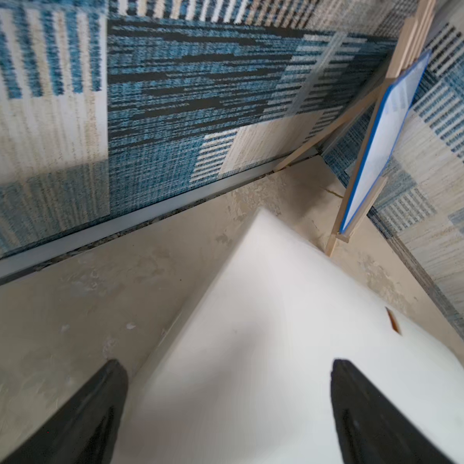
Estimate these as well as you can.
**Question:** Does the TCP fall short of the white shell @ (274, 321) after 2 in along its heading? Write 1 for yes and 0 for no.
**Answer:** 0

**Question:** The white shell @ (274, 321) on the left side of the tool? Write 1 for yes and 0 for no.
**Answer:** 0

